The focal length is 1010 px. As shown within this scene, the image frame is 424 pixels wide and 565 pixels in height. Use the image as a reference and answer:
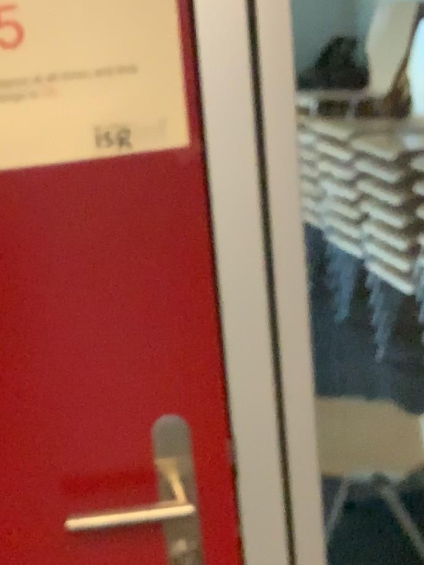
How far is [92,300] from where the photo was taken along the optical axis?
100cm

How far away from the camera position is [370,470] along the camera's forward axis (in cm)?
244

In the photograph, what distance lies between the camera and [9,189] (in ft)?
3.12

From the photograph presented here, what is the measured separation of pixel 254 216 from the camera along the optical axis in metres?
1.00

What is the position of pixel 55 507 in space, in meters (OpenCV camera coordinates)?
(-0.16, 0.24, 1.05)

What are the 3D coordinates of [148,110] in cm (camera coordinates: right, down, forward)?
(-6, -16, 96)

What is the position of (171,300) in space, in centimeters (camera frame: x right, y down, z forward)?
(-4, 2, 101)

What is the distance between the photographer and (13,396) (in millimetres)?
1008

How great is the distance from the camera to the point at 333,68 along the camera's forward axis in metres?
2.60

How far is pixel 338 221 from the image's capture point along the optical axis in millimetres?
3118

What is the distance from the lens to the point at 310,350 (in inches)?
110

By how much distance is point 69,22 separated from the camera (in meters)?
0.92
